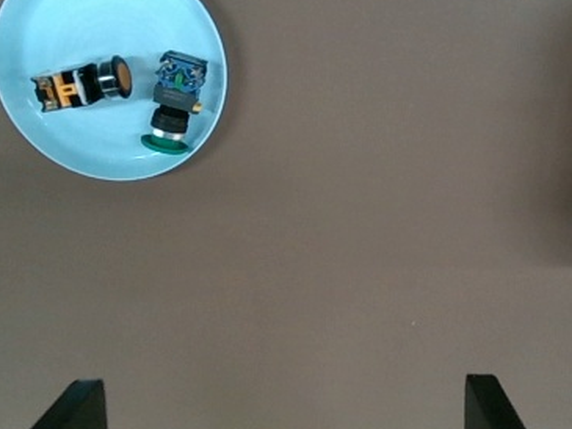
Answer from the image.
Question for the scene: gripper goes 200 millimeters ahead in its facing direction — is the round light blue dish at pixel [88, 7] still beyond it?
Yes
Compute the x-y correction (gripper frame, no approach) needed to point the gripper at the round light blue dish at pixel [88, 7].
Shift 7.1 inches left and 6.1 inches up.
